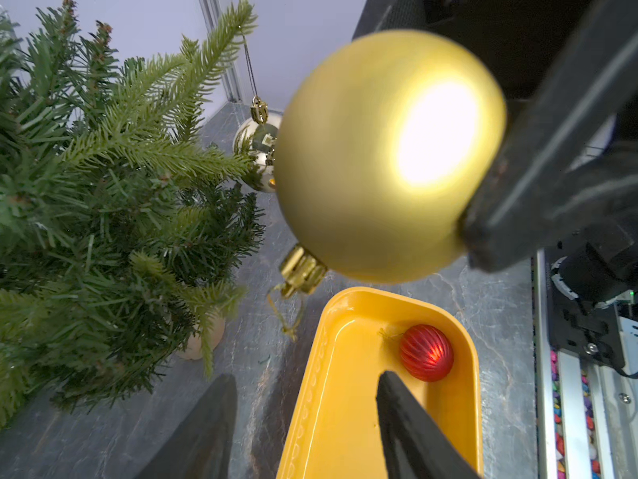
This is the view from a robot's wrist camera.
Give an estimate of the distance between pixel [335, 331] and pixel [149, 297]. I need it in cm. 26.9
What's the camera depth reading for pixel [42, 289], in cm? 16.9
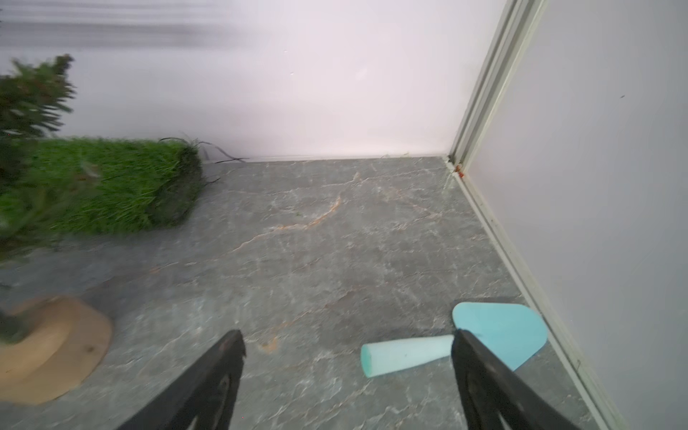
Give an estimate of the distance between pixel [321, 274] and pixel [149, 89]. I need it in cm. 37.5
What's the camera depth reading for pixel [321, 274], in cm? 31.4
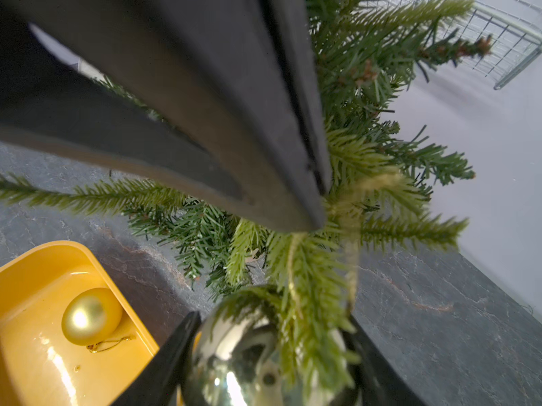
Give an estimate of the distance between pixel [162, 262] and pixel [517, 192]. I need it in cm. 52.9
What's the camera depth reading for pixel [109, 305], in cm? 26.6
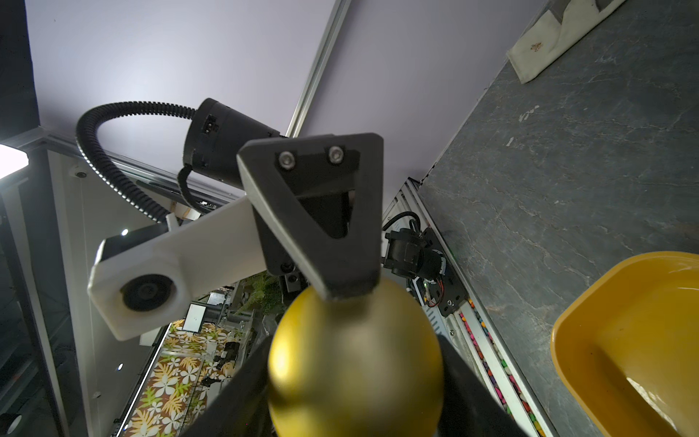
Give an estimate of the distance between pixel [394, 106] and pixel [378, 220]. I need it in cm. 60.7
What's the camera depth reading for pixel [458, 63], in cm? 58.6
